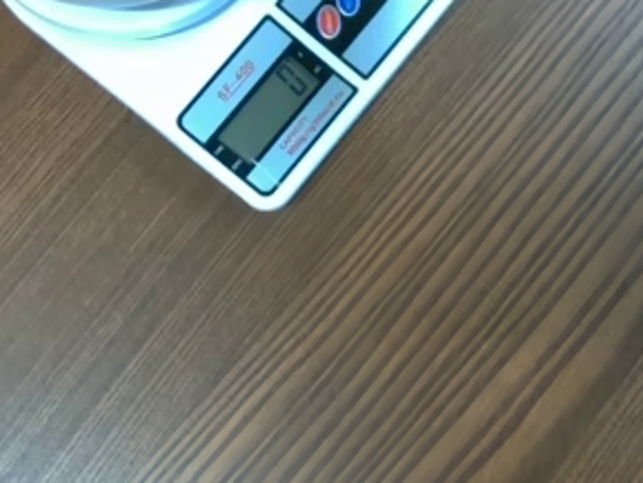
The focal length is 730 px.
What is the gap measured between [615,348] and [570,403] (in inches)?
1.36

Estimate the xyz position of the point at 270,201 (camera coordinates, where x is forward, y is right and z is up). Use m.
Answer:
(0.334, -0.023, 0.018)

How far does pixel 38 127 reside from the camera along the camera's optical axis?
1.168 feet

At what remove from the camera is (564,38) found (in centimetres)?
36.1

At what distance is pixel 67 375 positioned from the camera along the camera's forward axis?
340 millimetres

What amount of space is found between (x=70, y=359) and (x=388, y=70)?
20.2 centimetres

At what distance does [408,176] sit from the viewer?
0.35 meters

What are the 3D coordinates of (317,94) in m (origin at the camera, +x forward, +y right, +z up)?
(0.338, -0.002, 0.068)

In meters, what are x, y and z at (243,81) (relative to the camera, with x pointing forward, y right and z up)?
(0.336, -0.036, 0.074)

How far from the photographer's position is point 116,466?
1.096 ft

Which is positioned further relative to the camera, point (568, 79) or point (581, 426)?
point (568, 79)

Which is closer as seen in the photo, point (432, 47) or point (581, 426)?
point (581, 426)

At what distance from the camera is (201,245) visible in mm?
348

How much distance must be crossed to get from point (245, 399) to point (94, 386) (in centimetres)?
7.1

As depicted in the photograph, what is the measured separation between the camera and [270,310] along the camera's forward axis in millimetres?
343

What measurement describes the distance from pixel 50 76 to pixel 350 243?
0.17 m

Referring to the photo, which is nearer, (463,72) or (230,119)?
(230,119)

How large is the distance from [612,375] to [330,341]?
0.14 m

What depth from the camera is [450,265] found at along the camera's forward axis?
34.6cm

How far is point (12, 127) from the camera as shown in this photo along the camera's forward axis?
356mm

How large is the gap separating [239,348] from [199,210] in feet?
0.23
